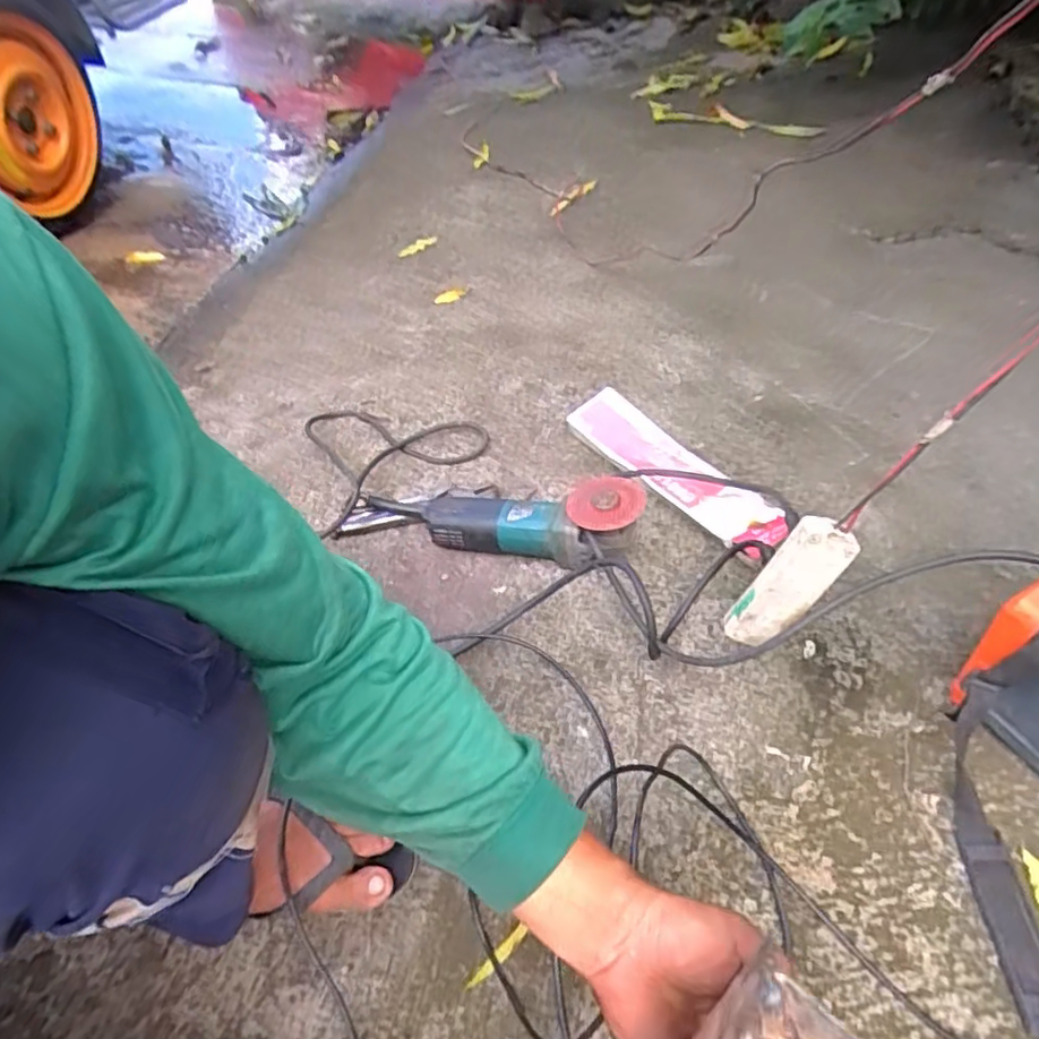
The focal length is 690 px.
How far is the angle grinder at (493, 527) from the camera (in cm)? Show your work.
Edges: (379, 509), (642, 485)
True size ≈ 31.3 cm
Size in the image = sqrt((642 - 379)^2 + (509 - 485)^2) = 264 px
Depth = focal length * true size / size in the image = 690 * 31.3 / 264 = 81.8 cm
